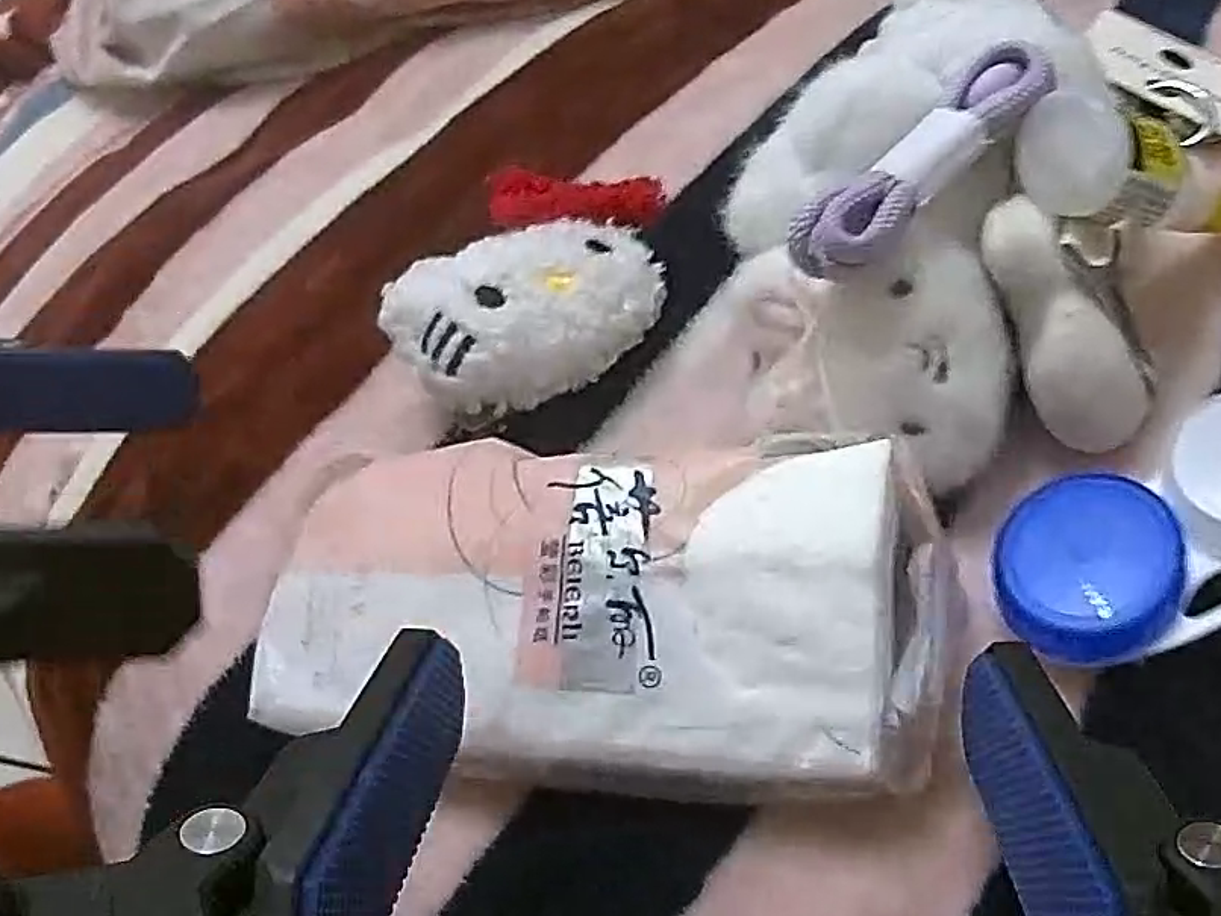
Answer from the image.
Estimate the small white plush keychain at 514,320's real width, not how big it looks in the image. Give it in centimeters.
3.6 cm
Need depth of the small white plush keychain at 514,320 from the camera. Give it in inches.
About 6.8 in from the camera.
